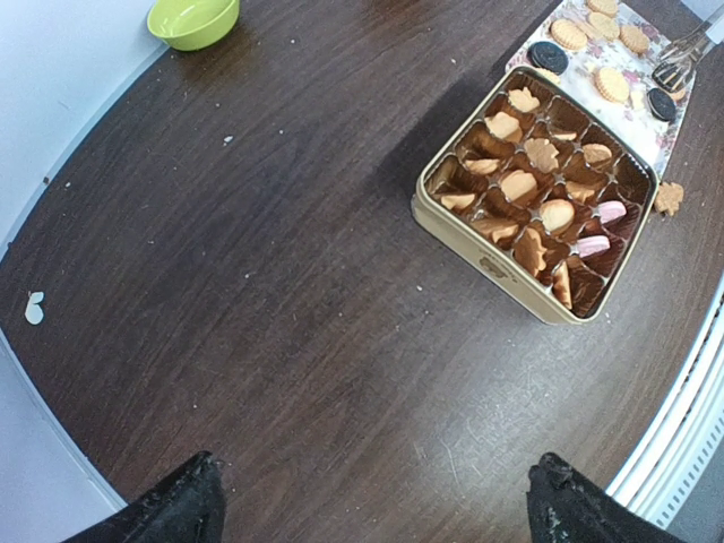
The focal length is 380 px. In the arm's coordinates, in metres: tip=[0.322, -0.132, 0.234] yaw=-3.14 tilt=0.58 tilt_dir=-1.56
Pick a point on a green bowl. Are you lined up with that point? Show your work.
Green bowl: at (212, 23)
Where the gripper would land: (376, 387)
Error right in the picture ≈ -0.174 m
Error up in the picture ≈ 0.358 m
Picture right, in the arm's axes = (cos(yaw), sin(yaw)) = (cos(-3.14), sin(-3.14)) = (-1.000, -0.002)
Picture up, in the arm's axes = (-sin(yaw), cos(yaw)) = (0.002, -1.000)
Move = error right × picture right + error up × picture up = -0.174 × (-1.000, -0.002) + 0.358 × (0.002, -1.000) = (0.175, -0.358) m
Goal = tip + move = (0.322, -0.132) + (0.175, -0.358) = (0.497, -0.490) m
Distance to move = √(0.175² + (-0.358)²) = 0.398 m
Lined up (within 0.02 m)? 0.398 ≥ 0.02, so no
